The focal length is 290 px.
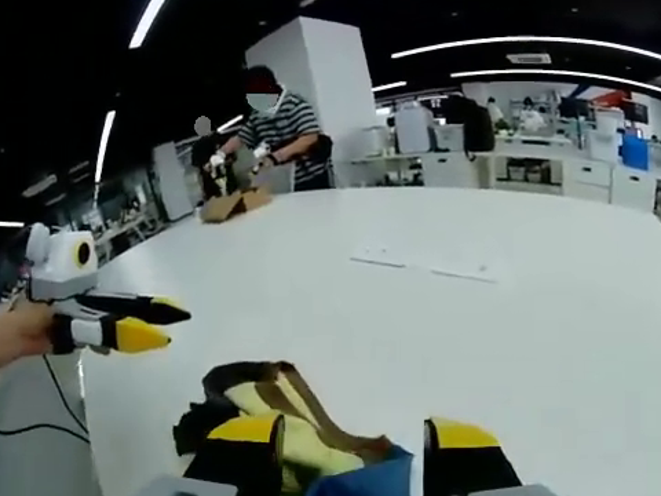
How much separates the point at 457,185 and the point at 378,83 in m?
4.297

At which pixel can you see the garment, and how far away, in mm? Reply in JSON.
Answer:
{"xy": [310, 427], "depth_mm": 182}

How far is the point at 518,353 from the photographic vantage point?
9.90 inches

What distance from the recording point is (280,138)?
1525mm

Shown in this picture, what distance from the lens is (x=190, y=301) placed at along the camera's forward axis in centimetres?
56.2

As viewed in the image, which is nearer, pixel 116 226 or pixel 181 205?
pixel 116 226

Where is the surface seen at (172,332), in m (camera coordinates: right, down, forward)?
(-0.288, 0.144, 0.456)

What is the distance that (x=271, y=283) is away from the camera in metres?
0.555

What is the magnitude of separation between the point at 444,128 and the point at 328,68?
134.5 cm

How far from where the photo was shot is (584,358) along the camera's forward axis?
8.16 inches

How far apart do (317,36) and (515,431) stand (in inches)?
126.99

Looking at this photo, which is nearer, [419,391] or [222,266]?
[419,391]

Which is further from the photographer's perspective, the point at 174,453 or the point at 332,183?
the point at 332,183

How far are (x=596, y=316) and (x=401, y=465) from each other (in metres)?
0.322

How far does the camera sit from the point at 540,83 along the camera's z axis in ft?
12.904

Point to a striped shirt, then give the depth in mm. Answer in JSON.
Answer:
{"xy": [270, 131], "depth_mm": 1509}

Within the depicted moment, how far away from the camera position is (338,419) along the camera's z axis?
0.779 ft

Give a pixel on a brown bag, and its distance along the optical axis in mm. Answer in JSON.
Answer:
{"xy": [233, 207], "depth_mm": 1331}

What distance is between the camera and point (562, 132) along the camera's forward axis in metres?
3.846

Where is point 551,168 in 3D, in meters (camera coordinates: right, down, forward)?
(3.306, -1.327, 3.396)
